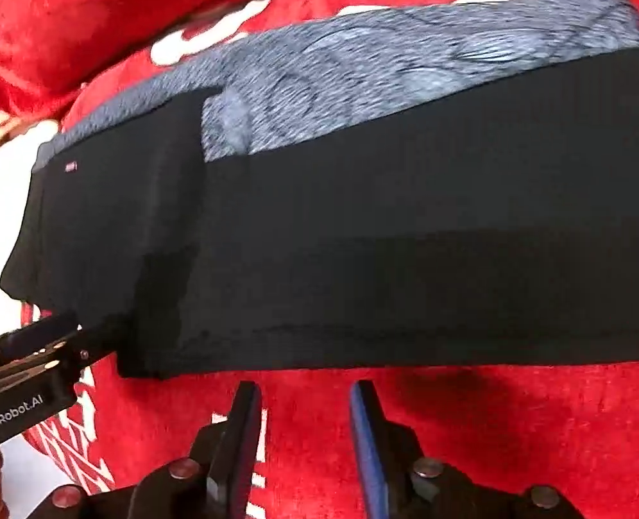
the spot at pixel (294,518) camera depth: 18.3 centimeters
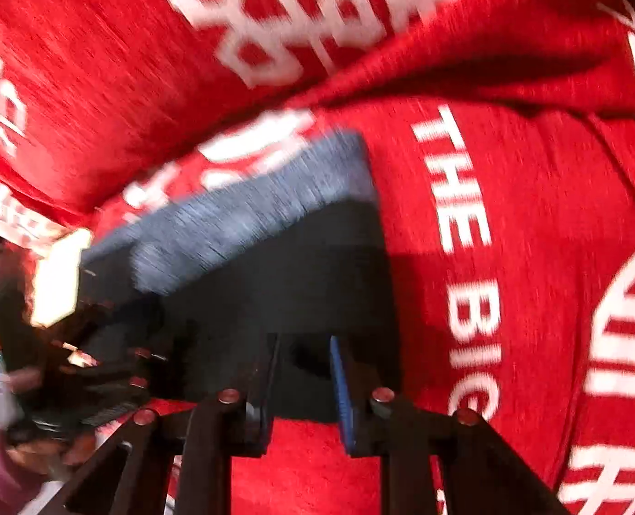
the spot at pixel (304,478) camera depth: 16.3 centimeters
